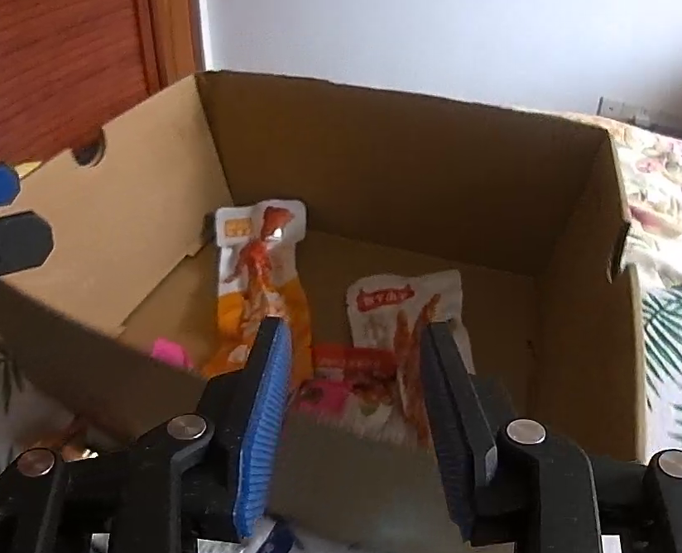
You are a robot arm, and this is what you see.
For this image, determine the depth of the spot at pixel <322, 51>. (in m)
2.019 m from the camera.

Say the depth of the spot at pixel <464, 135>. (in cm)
Roughly 30.8 cm.

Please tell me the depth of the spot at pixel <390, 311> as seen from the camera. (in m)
Its depth is about 0.318 m.

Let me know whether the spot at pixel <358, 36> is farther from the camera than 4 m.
No

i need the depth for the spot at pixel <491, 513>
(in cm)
The camera is 6.9 cm from the spot at pixel <491, 513>.

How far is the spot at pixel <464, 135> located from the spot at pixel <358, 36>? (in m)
Straight line: 1.838 m.

